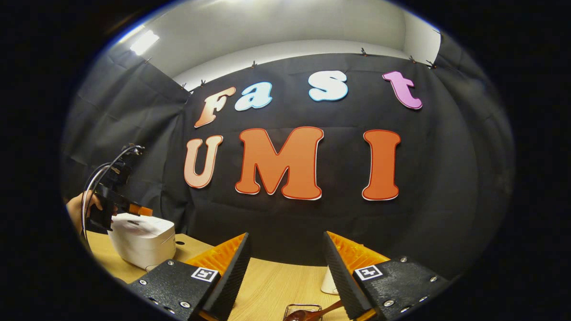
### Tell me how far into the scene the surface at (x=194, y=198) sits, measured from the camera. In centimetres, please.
roughly 71.0 cm

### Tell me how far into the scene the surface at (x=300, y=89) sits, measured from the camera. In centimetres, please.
roughly 70.3 cm

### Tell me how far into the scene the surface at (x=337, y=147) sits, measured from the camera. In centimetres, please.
roughly 56.0 cm

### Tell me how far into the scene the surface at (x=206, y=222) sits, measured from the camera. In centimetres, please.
roughly 66.6 cm

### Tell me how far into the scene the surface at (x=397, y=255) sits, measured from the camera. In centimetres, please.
roughly 40.8 cm

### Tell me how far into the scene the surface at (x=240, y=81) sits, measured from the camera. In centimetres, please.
roughly 87.2 cm

